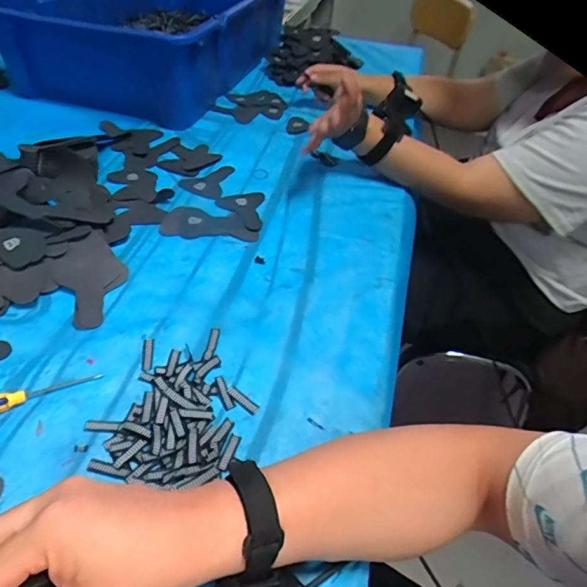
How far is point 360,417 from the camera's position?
46.0 cm

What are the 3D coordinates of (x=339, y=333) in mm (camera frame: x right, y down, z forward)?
(50, 43, 528)

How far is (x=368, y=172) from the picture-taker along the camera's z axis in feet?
2.401

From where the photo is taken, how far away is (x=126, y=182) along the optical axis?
28.01 inches

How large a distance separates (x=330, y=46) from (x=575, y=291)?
728 mm

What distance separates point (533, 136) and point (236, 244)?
0.442 metres

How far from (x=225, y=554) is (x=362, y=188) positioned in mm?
552

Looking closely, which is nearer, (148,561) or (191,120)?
(148,561)

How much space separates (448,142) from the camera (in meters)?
0.930

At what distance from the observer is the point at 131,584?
0.269 meters

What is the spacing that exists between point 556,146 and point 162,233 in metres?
0.524

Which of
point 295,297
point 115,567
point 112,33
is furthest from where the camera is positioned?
point 112,33

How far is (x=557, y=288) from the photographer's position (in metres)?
0.770

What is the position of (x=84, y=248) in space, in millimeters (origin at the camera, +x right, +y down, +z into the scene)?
(-251, -55, 559)

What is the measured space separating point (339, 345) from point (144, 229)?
0.308 meters

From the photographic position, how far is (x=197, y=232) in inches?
24.95

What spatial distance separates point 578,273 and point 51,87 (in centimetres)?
99.5

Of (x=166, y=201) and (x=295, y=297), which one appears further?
(x=166, y=201)

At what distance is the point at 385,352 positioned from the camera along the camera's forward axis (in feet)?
1.710

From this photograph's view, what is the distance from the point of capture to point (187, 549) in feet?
0.936

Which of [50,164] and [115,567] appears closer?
[115,567]

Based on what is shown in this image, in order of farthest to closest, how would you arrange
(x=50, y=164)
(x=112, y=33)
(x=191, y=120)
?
(x=191, y=120) > (x=112, y=33) > (x=50, y=164)

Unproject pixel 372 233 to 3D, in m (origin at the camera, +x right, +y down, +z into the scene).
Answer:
(0.106, -0.081, 0.642)
